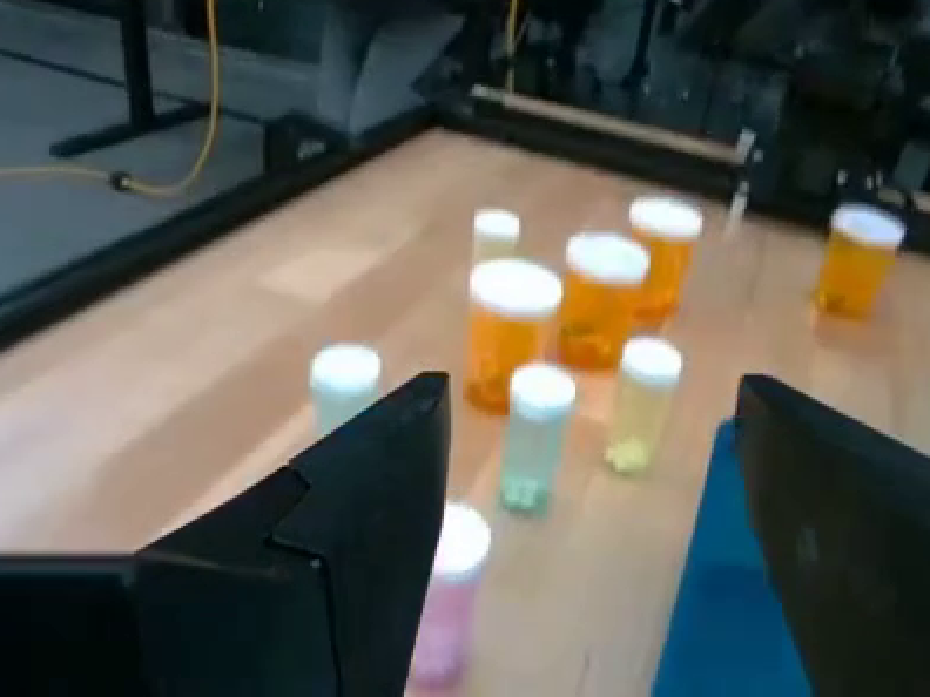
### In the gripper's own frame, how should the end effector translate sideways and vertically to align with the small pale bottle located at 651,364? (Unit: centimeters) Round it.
4 centimeters right, 9 centimeters down.

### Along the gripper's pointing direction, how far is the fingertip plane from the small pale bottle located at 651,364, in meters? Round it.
0.20 meters.

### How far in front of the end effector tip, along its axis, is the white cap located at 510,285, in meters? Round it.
0.24 meters.

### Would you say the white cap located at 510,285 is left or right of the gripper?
Left.

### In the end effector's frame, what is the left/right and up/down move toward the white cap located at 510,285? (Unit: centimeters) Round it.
2 centimeters left, 7 centimeters down.

